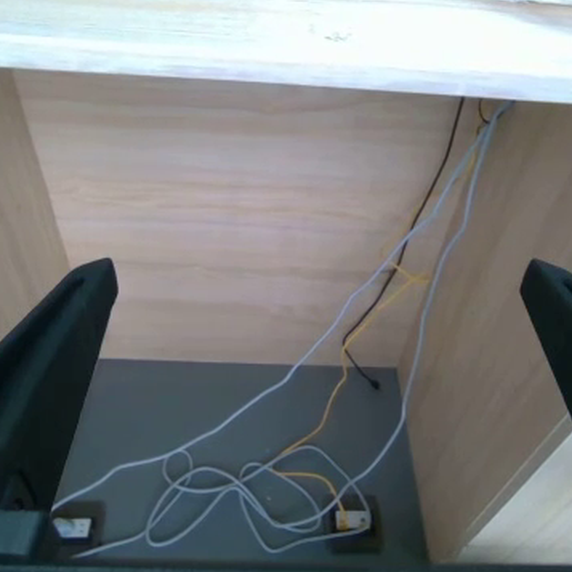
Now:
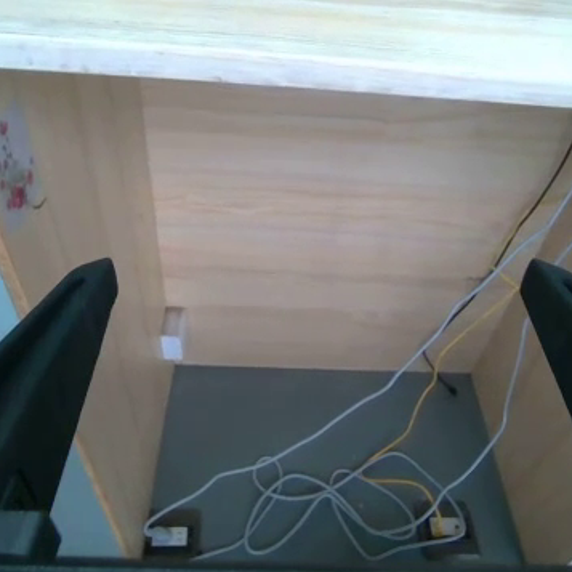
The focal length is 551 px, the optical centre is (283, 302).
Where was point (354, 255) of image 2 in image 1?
[257, 247]
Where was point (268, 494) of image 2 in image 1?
[175, 486]
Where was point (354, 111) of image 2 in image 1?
[230, 102]
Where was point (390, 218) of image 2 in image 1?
[285, 210]
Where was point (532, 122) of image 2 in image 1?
[410, 112]
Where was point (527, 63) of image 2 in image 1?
[169, 32]
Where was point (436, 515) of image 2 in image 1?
[339, 508]
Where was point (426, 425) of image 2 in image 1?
[344, 419]
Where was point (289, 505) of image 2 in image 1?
[194, 498]
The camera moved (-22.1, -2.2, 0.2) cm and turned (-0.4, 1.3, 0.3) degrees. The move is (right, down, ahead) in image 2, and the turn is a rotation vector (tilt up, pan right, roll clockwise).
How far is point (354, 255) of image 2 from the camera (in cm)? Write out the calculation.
Same point in image 1: (257, 247)
Lens distortion: small
With the camera's turn undone = (257, 247) rotated by (0.4, -1.3, -0.3) degrees = (244, 243)
Disparity in x = 244 - 354 = -110 px
Pixels from centre = 244 - 283 = -39 px
Depth = (focal length * move right - pixels from centre * move ahead) / disparity = (551 * (-22.1) - (-39) * 0.2) / (-110) = (-12177.1 - (-7.8)) / (-110) = -12169.3 / (-110) = 110.6 cm
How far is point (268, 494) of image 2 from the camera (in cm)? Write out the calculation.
Same point in image 1: (175, 486)
Lens distortion: small
With the camera's turn undone = (175, 486) rotated by (0.4, -1.3, -0.3) degrees = (163, 483)
Disparity in x = 163 - 268 = -105 px
Pixels from centre = 163 - 283 = -120 px
Depth = (focal length * move right - pixels from centre * move ahead) / disparity = (551 * (-22.1) - (-120) * 0.2) / (-105) = (-12177.1 - (-24)) / (-105) = -12153.1 / (-105) = 115.7 cm
